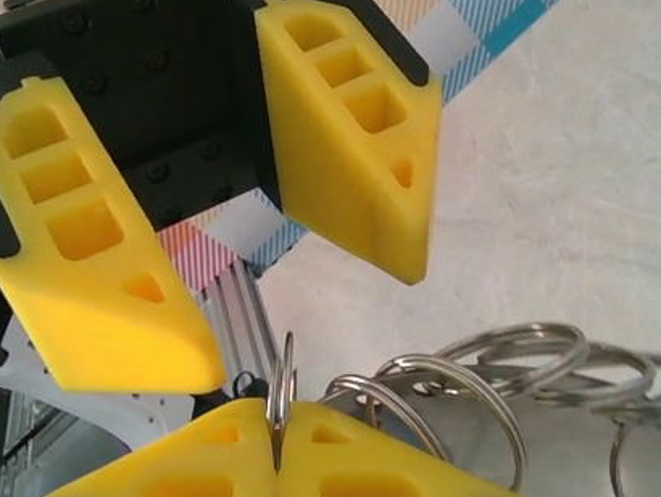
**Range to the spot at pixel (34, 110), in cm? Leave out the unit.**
11.2

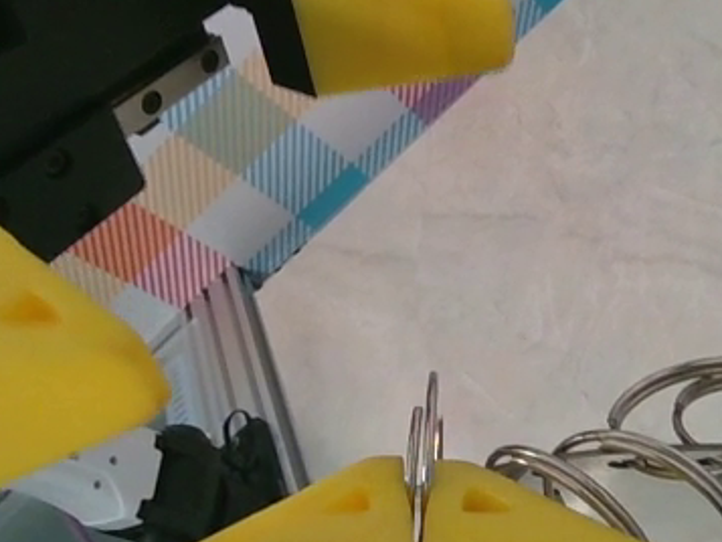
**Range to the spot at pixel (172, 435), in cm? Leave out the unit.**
60.0

